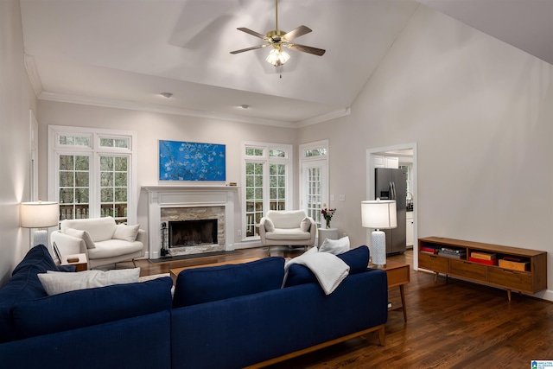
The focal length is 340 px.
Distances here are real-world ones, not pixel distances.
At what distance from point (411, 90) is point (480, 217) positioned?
232 centimetres

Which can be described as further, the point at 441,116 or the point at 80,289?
the point at 441,116

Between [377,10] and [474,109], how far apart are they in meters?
2.09

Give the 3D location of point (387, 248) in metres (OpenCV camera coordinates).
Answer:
(2.15, 1.24, 6.59)

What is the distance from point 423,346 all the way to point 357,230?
3.95 meters

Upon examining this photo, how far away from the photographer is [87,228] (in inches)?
221

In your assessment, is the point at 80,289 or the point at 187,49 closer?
the point at 80,289

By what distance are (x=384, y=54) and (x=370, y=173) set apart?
2179 mm

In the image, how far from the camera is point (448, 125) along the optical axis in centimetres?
513

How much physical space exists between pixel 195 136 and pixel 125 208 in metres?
1.99

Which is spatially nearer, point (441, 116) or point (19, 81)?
point (19, 81)

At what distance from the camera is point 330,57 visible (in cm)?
571

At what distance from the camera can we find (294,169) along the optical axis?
8.39m

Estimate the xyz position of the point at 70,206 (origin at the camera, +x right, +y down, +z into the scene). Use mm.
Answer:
(-3615, 394, 5957)

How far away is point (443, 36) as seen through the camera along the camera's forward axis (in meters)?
5.19

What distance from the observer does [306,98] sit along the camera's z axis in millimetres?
6219

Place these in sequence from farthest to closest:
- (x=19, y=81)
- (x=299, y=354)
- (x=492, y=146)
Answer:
(x=492, y=146) → (x=19, y=81) → (x=299, y=354)

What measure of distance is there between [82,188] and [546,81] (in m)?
7.13

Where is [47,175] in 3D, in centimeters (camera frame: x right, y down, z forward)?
(-386, -15, 572)

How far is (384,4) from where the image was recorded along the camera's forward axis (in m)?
5.18

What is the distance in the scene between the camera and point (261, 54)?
209 inches

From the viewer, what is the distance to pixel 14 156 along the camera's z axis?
10.8 ft

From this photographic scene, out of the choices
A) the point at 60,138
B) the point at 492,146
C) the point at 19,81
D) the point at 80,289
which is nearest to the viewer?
the point at 80,289
